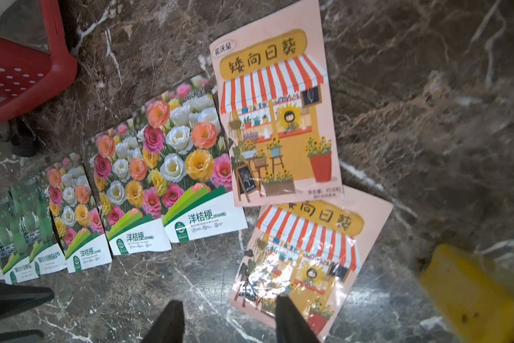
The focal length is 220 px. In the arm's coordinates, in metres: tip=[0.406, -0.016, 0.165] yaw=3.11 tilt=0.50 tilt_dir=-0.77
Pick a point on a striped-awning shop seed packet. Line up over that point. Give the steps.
Striped-awning shop seed packet: at (311, 241)
Spot straight below the gripper: (283, 217)
Error right in the picture ≈ 0.030 m
Error up in the picture ≈ -0.020 m
Picture right, in the arm's axes = (cos(yaw), sin(yaw)) = (cos(3.11), sin(3.11)) = (-1.000, 0.032)
Picture up, in the arm's axes = (-sin(yaw), cos(yaw)) = (-0.032, -1.000)
Move = error right · picture right + error up · picture up = 0.030 · (-1.000, 0.032) + (-0.020) · (-0.032, -1.000) = (-0.029, 0.021) m
Goal = tip + move = (0.406, -0.016) + (-0.029, 0.021) = (0.377, 0.005) m
Distance to move = √((-0.029)² + 0.021²) = 0.036 m
Lined up before moving (within 0.02 m)? 0.036 ≥ 0.02, so no
